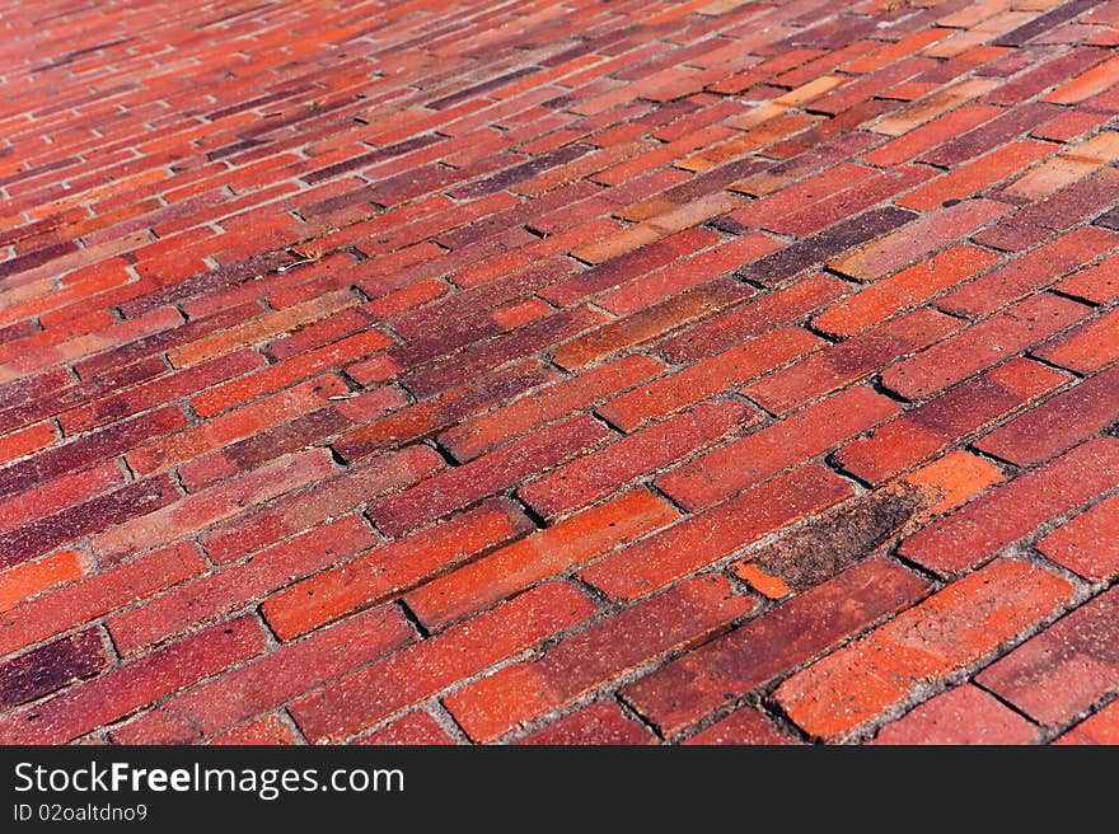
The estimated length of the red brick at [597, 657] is 0.180 m.
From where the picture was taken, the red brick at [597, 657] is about 0.976 m away.
